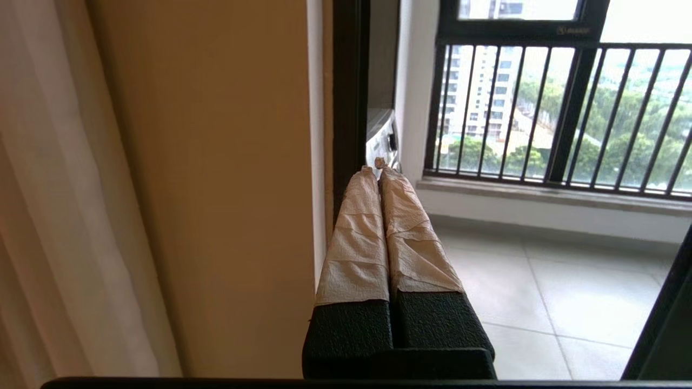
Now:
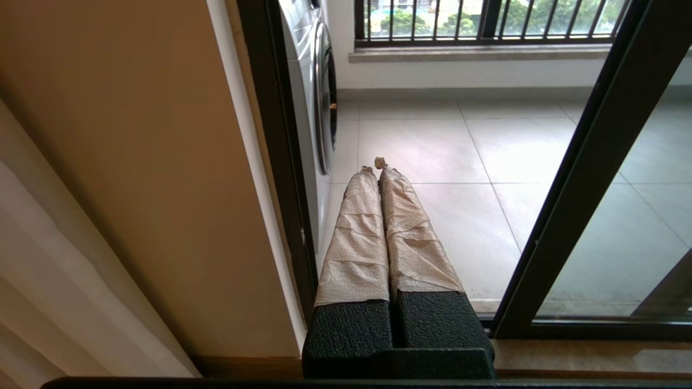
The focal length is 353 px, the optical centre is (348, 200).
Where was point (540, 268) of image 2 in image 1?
out of view
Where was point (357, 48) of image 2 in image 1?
[424, 177]
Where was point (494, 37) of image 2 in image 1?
[562, 181]
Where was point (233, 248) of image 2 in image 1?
[281, 371]
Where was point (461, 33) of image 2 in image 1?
[528, 174]
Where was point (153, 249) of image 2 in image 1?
[209, 355]
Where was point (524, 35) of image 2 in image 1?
[594, 184]
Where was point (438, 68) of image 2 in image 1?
[502, 204]
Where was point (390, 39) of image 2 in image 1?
[457, 172]
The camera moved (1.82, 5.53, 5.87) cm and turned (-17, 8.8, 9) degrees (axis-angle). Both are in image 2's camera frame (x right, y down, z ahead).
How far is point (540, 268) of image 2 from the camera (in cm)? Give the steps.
Same point in image 1: out of view, so can't triangulate
Depth ≈ 81.4 cm
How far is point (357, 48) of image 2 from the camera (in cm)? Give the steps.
Same point in image 1: (424, 177)
Lens distortion: small
Corrected for the turn = (424, 177) rotated by (17, -8.8, -9) degrees = (359, 60)
Shift in y = 60 - 48 = 12 px
Pixels from centre = 60 - 200 = -140 px
Depth = (focal length × move down - pixels from centre × move ahead) / shift = (353 × 5.53 - (-140) × 5.87) / 12 = (1952.09 - (-821.8)) / 12 = 2773.89 / 12 = 231.2 cm
